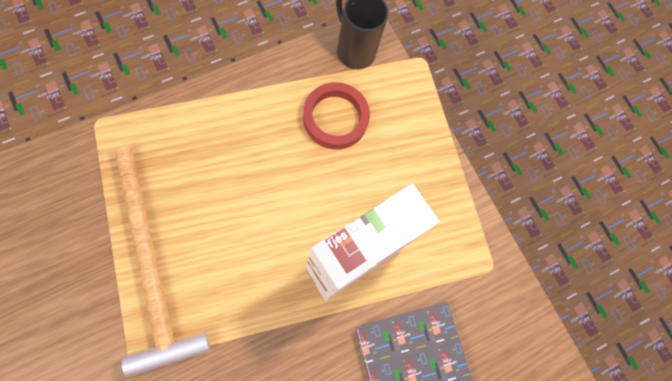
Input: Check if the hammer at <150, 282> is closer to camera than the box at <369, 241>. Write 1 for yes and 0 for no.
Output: 0
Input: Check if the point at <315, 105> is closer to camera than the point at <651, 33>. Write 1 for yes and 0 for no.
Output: 1
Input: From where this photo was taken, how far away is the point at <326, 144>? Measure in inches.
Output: 30.8 in.
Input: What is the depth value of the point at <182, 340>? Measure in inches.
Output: 26.9 in.
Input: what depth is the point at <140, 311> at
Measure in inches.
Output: 27.9 in.
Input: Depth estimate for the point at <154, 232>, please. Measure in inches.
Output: 29.1 in.
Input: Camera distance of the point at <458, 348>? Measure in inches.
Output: 28.0 in.
